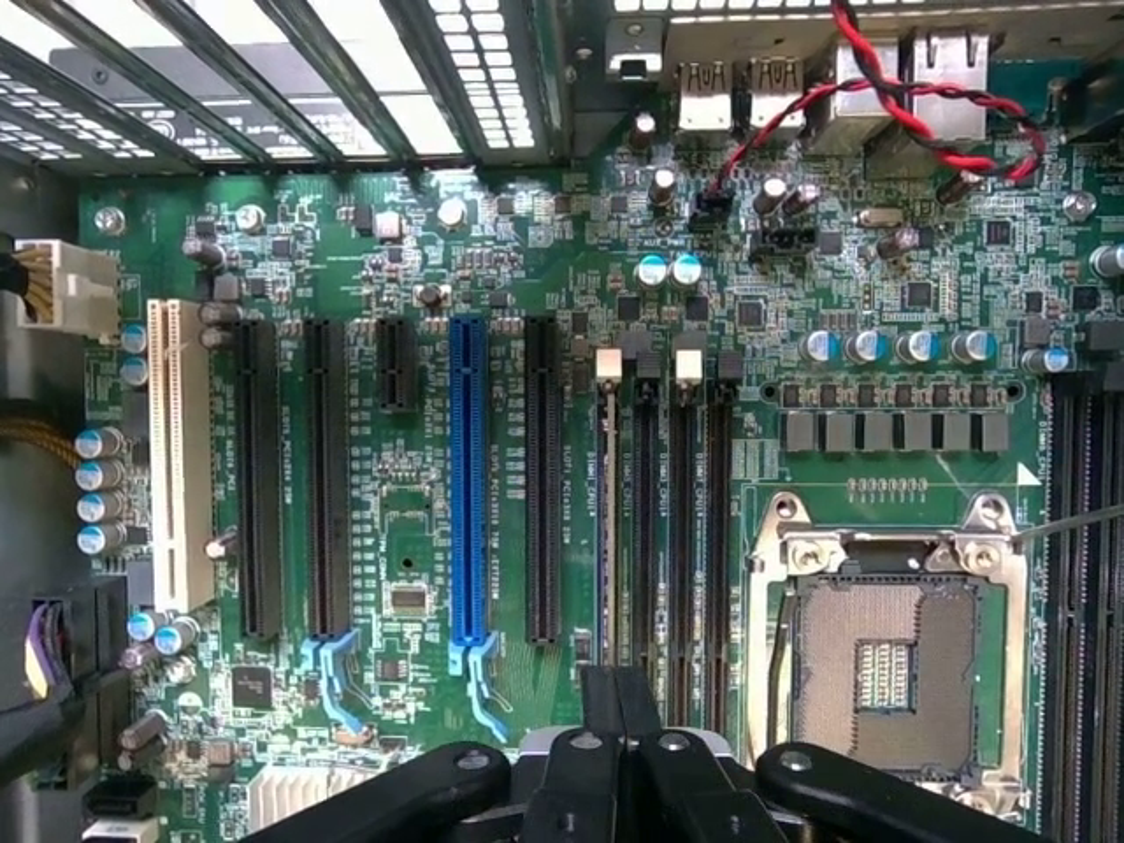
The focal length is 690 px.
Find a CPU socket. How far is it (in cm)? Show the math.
Pixel: (875, 627)
Edge pixels: (747, 654), (1026, 654)
Span in the image = 1026 - 747 = 279 px
True span ≈ 7.7 cm
Depth = focal length · true span / span in the image = 690 · 7.7 / 279 = 19.0 cm
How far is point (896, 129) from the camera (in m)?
0.164
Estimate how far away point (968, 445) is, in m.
0.185
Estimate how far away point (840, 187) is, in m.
0.189
